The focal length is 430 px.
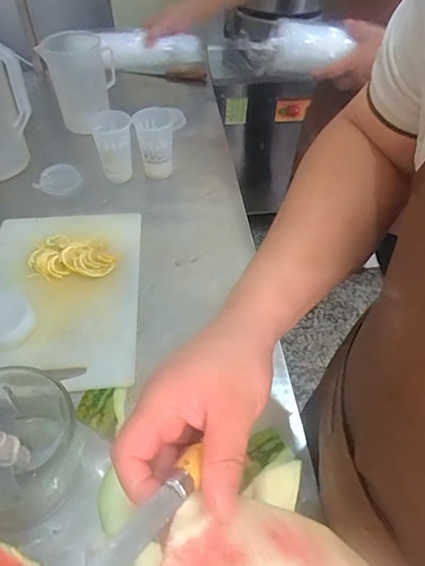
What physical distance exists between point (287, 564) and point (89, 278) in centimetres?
61.3

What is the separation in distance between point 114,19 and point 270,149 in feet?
2.732

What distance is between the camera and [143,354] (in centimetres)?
70.6

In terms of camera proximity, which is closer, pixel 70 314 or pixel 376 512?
pixel 376 512

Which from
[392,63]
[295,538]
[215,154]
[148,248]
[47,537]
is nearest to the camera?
[295,538]

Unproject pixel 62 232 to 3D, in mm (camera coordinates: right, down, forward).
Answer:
(-292, -98, 840)

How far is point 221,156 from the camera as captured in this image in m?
1.625

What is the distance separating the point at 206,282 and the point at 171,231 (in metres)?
0.146

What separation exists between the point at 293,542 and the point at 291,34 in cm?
83.3

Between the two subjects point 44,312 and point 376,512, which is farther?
point 44,312

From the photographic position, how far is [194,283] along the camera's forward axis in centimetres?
79.6

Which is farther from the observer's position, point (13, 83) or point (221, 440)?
point (13, 83)

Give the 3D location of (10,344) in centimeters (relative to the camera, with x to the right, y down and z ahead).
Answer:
(-31.2, 9.5, 66.5)

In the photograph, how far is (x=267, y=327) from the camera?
311 mm

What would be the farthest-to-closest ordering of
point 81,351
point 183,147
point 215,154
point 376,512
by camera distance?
1. point 215,154
2. point 183,147
3. point 81,351
4. point 376,512

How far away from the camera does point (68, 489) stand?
551mm

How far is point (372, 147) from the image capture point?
368mm

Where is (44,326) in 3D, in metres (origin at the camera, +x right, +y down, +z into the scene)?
(-0.270, 0.070, 0.694)

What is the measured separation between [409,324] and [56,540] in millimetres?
484

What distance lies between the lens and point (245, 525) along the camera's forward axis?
0.256 metres

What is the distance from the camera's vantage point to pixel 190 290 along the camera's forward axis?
78.6 cm

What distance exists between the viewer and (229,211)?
92.2 centimetres

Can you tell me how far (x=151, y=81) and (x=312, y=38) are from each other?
652 mm
